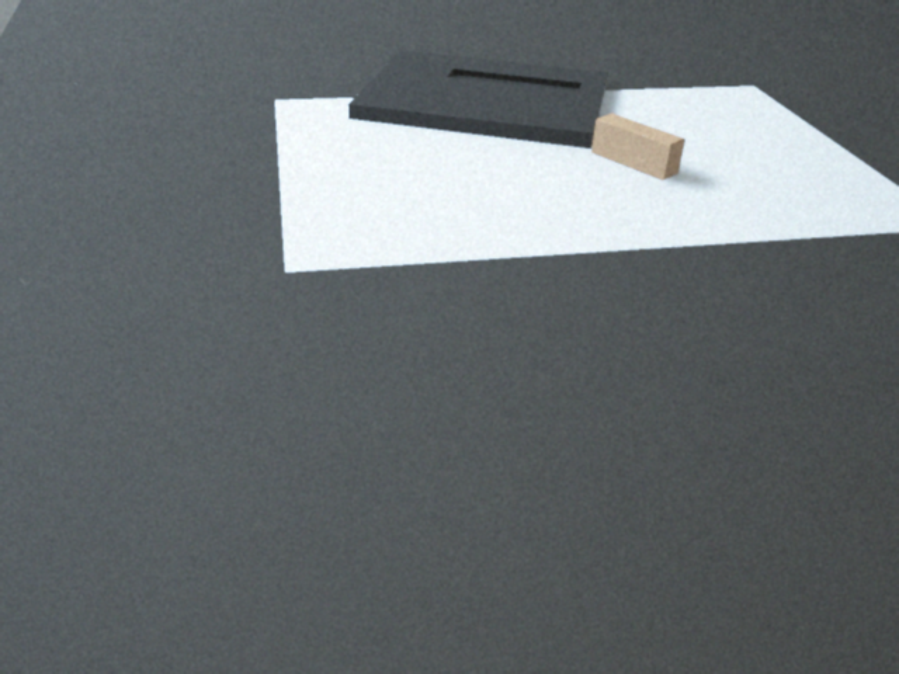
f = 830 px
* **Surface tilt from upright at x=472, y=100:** 90 deg
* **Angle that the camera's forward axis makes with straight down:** 54 deg
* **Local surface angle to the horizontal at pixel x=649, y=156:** 90 deg
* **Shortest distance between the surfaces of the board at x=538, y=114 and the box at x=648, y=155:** 0.2 inches
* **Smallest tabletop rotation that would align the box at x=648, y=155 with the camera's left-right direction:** 46 deg
